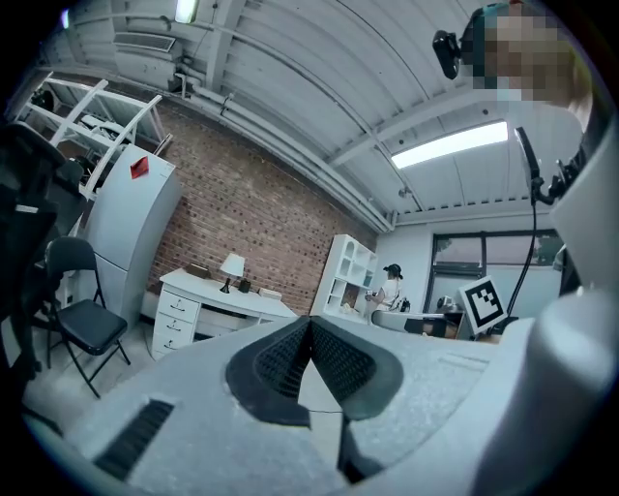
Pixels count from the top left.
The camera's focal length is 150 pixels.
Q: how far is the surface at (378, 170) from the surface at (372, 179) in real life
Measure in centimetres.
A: Approx. 24.3 centimetres
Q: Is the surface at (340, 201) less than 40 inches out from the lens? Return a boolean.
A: False
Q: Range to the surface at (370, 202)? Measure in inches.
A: Approx. 103.8 inches
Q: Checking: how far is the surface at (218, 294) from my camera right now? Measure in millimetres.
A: Approx. 1093 millimetres
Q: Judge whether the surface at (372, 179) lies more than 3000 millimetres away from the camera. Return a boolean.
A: False
